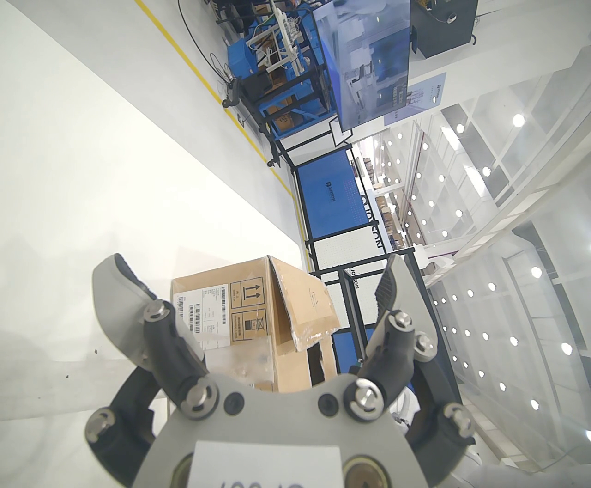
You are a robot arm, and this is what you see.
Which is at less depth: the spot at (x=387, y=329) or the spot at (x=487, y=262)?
The spot at (x=387, y=329).
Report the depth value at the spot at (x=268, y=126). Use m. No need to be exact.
3.1m.
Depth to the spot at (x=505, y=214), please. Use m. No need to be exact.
3.6m.
